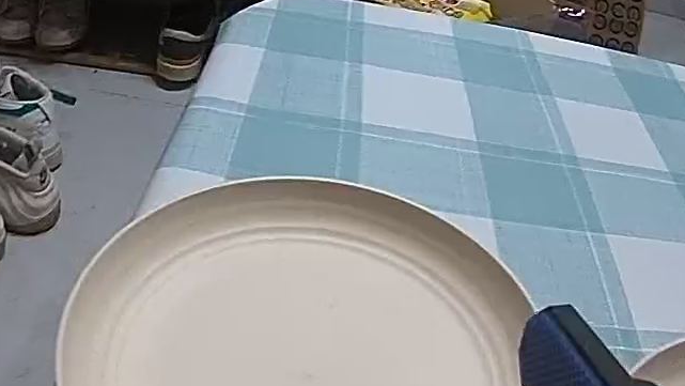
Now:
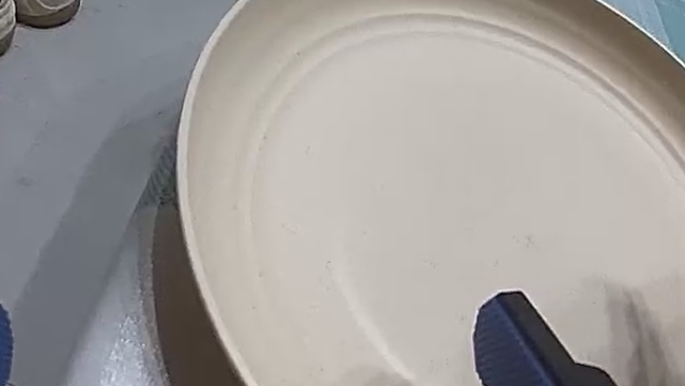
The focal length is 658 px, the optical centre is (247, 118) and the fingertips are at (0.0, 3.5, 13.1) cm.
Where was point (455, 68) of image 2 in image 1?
[268, 267]
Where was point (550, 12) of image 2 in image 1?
[353, 209]
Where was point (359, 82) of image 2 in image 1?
[193, 289]
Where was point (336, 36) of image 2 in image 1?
[179, 258]
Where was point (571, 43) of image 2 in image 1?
[372, 230]
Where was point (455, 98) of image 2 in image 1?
[266, 289]
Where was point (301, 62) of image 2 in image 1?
[151, 282]
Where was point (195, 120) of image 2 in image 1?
[67, 337]
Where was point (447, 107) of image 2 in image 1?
[259, 296]
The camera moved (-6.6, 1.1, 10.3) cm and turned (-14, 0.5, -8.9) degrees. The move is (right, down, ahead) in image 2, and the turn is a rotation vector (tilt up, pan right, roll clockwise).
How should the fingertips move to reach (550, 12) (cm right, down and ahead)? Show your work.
In image 1: (353, 209)
Lens distortion: too large to triangulate
Estimated depth ≈ 21.6 cm
Right of the camera ≈ 10.9 cm
Down from the camera ≈ -3.8 cm
From the fingertips = (right, down, depth) - fingertips = (10.9, -3.8, 21.6) - (0.0, 3.5, 13.1) = (10.9, -7.3, 8.5) cm
Between the fingers? no
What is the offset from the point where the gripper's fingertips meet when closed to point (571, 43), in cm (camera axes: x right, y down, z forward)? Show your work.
In image 1: (372, 230)
Lens distortion: too large to triangulate
Estimated depth ≈ 21.6 cm
Right of the camera ≈ 11.7 cm
Down from the camera ≈ -2.7 cm
From the fingertips = (right, down, depth) - fingertips = (11.7, -2.7, 21.6) - (0.0, 3.5, 13.1) = (11.7, -6.2, 8.5) cm
Between the fingers? no
